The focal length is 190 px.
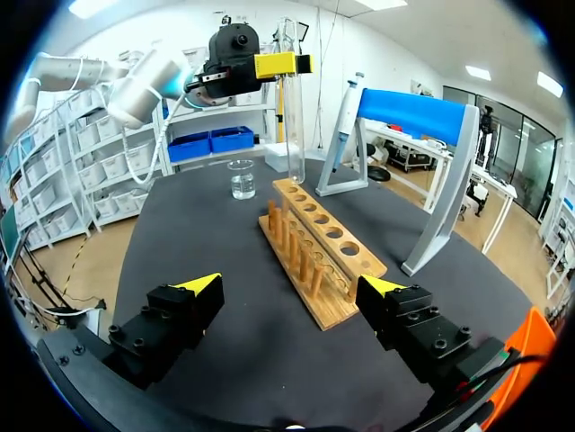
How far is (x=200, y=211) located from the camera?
0.410 metres

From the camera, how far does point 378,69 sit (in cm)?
240.0

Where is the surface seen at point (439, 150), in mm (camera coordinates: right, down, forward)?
(1375, -548, 1291)

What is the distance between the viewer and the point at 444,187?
0.198 meters

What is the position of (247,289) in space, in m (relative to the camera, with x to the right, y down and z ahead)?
(-0.061, 0.111, 0.245)

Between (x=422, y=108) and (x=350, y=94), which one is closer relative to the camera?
(x=422, y=108)

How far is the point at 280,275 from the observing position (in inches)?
10.54

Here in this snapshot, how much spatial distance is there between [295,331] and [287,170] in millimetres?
500

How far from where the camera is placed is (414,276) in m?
0.248

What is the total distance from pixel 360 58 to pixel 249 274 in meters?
3.403

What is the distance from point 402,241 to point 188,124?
7.755 feet

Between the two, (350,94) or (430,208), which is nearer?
(350,94)

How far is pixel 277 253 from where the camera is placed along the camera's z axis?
29.2cm

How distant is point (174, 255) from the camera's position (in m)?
0.291

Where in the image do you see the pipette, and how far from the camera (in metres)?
(346, 116), 0.340 metres

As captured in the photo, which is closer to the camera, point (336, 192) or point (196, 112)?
point (336, 192)

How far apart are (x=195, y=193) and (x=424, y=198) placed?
8.503 ft

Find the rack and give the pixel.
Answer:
(316, 241)

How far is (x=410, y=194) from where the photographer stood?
215.6 centimetres

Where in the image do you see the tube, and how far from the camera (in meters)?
(294, 108), 0.176 meters

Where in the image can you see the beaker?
(241, 178)
